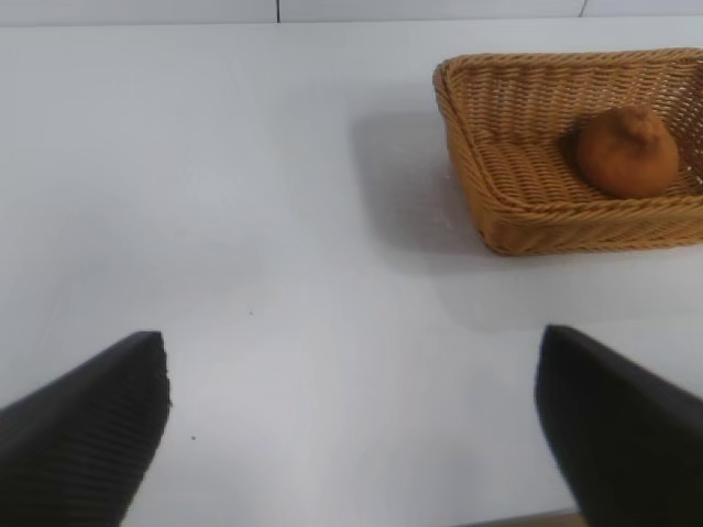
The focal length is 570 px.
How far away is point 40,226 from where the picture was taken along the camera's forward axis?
0.445 m

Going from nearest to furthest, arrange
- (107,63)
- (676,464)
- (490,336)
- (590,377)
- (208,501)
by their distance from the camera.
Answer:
(676,464) < (590,377) < (208,501) < (490,336) < (107,63)

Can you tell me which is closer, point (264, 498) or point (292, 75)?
point (264, 498)

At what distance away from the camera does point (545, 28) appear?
680 mm

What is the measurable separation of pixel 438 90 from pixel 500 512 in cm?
31.4

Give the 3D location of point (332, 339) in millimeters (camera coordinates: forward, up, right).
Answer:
(404, -54, -13)

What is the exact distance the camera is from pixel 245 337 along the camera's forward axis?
400mm

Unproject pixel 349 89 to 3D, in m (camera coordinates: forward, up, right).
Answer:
(0.578, 0.178, -0.002)

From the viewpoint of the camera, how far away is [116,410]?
3.96 inches

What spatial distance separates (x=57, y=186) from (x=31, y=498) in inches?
17.81

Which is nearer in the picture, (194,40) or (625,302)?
(625,302)

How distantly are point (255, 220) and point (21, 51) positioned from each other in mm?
331

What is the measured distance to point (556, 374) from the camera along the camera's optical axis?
4.50 inches

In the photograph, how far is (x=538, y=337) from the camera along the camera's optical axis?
41.7 cm

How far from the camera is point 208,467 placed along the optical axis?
0.346 m

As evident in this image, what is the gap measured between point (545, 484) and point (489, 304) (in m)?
0.131

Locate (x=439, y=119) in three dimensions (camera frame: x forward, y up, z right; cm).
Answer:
(56.0, 14.3, 8.7)

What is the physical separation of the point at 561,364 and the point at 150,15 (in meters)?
0.641

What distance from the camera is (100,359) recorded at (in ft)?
0.341

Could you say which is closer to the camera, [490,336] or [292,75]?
[490,336]

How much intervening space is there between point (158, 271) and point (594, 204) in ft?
1.031

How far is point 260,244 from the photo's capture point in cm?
44.9

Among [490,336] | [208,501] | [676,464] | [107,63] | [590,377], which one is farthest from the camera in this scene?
[107,63]
